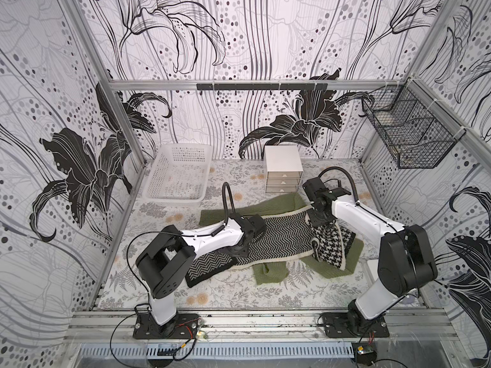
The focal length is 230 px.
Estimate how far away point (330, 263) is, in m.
0.83
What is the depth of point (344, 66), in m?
0.90
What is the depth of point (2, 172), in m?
0.54
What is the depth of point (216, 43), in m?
0.83
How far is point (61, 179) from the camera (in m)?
0.72
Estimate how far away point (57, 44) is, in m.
0.69
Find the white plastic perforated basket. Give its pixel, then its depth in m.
(176, 172), 1.169 m
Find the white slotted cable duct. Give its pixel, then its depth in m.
(162, 351), 0.739 m
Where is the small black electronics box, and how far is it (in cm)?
(364, 353), 72.2 cm
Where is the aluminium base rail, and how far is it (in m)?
(398, 323), 0.764 m
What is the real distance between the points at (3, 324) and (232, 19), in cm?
106.0
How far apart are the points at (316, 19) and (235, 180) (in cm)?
71.2
